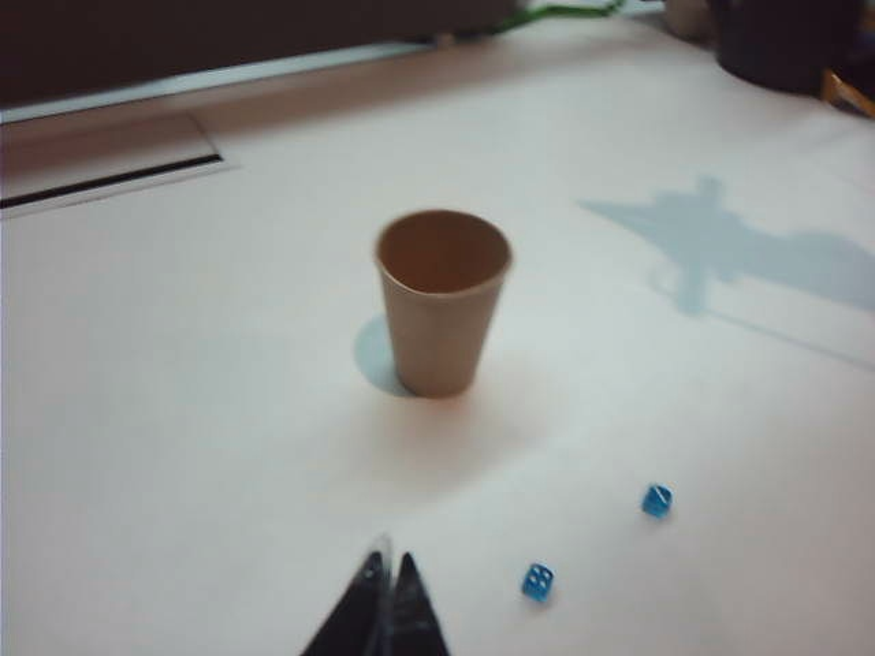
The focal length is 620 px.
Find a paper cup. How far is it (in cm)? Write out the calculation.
Pixel: (442, 258)
Endpoints: (435, 209), (467, 386)
Apparent size = √((467 - 435)² + (386 - 209)²) = 180 px
Actual size ≈ 10.5 cm
Depth = focal length × actual size / apparent size = 620 × 10.5 / 180 = 36.2 cm
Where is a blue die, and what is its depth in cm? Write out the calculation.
Pixel: (539, 577)
Endpoints: (530, 597), (546, 567)
Apparent size = √((546 - 530)² + (597 - 567)²) = 34 px
Actual size ≈ 1.5 cm
Depth = focal length × actual size / apparent size = 620 × 1.5 / 34 = 27.4 cm
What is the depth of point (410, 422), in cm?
35.7
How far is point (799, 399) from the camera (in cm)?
39.4
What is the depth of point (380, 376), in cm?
37.9
